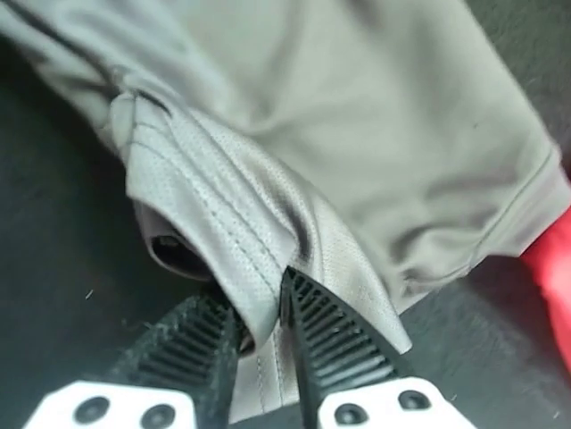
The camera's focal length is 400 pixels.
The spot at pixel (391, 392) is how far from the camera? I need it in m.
The estimated depth of the spot at pixel (391, 392) from the camera is 0.078 metres.
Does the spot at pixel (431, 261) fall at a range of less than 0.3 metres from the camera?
Yes
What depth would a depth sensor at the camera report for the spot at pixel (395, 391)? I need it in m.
The image puts the spot at pixel (395, 391) at a depth of 0.078 metres.
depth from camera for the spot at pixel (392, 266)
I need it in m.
Along the camera's viewing axis, the spot at pixel (392, 266) is 0.164 metres out.
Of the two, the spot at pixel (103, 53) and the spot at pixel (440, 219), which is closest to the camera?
Of the two, the spot at pixel (103, 53) and the spot at pixel (440, 219), the one nearest the camera is the spot at pixel (103, 53).
